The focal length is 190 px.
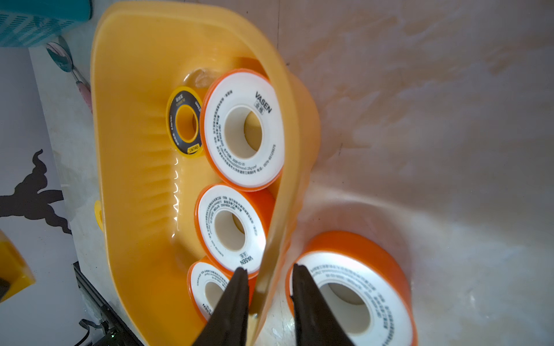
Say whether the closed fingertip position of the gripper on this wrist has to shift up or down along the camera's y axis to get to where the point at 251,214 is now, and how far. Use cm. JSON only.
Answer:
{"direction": "up", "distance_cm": 2.0}

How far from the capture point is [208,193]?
15.7cm

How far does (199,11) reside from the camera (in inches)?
3.46

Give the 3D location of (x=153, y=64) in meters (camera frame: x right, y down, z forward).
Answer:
(-0.091, -0.074, 0.151)

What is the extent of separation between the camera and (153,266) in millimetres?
215

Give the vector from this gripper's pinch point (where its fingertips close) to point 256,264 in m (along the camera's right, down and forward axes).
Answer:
(-0.012, 0.016, 0.049)

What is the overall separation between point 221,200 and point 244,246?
0.123 ft

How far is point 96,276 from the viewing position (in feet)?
1.565

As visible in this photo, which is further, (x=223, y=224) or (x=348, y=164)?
(x=223, y=224)

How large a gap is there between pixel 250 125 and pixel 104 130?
12.0 centimetres

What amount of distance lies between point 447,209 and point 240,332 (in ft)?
0.365

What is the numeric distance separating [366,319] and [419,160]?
0.092 meters

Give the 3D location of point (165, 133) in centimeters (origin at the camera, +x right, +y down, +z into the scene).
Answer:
(-10.4, -3.1, 19.2)

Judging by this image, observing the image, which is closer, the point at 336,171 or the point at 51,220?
the point at 336,171

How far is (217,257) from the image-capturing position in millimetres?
164

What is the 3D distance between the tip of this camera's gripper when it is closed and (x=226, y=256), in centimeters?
7.5

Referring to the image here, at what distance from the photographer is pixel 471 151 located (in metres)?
0.091

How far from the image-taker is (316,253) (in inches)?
4.58

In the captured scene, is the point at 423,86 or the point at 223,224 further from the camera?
the point at 223,224

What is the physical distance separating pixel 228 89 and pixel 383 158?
0.338 feet

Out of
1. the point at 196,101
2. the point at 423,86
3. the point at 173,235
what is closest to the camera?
the point at 423,86

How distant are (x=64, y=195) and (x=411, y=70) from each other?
72.9cm

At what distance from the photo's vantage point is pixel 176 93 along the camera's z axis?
0.165 m

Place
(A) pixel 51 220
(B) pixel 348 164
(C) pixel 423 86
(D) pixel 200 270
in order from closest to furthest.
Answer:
(C) pixel 423 86
(B) pixel 348 164
(D) pixel 200 270
(A) pixel 51 220

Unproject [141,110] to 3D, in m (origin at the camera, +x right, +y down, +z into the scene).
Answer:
(-0.114, -0.046, 0.171)

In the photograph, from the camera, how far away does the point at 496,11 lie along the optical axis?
0.262ft

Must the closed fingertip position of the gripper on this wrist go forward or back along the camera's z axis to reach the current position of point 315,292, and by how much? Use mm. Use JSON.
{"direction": "back", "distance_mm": 21}
